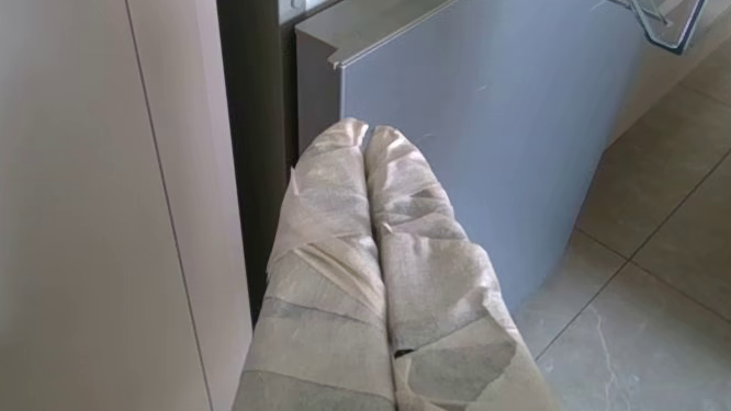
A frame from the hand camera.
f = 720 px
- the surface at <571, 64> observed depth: 81.7 centimeters
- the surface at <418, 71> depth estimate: 56.3 centimeters
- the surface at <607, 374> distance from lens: 126.7 centimeters
